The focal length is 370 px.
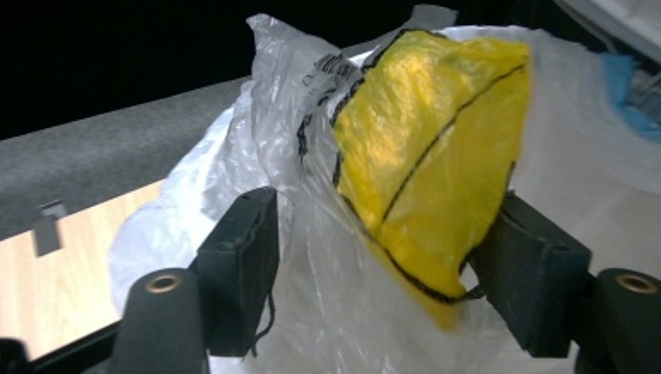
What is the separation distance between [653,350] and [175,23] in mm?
1323

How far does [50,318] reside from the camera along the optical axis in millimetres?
330

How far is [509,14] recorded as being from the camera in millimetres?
1452

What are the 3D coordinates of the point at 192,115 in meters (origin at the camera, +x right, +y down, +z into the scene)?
(-0.491, -0.255, 1.333)

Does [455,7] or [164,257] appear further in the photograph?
[455,7]

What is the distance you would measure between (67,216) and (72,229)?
0.063 ft

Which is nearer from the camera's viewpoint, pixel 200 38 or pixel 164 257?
pixel 164 257

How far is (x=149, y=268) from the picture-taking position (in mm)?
129

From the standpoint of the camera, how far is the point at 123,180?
116.3 centimetres

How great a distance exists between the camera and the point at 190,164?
0.145 meters

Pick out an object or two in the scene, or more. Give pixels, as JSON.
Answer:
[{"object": "crumpled yellow-and-clear plastic bag", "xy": [424, 163]}]

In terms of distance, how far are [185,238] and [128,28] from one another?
1.234 m

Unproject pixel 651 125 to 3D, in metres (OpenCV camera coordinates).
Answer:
(0.138, -0.026, 0.154)

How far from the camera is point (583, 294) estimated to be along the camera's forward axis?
68 millimetres

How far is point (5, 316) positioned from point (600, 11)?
476 mm

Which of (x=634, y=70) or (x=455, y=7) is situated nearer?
(x=634, y=70)

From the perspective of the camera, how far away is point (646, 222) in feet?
0.549

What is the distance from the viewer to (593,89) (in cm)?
16.7
